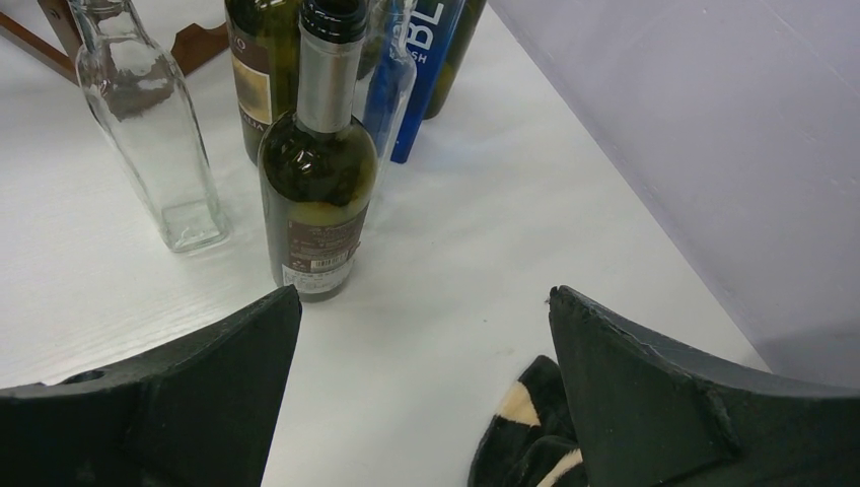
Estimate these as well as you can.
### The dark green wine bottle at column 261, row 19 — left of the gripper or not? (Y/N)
Y

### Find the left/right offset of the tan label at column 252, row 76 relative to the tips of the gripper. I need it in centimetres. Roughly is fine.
My estimate is 14 centimetres left.

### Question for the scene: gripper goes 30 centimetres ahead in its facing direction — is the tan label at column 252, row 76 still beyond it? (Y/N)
N

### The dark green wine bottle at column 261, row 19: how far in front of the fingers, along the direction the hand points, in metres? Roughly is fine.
I'd say 0.24 metres.

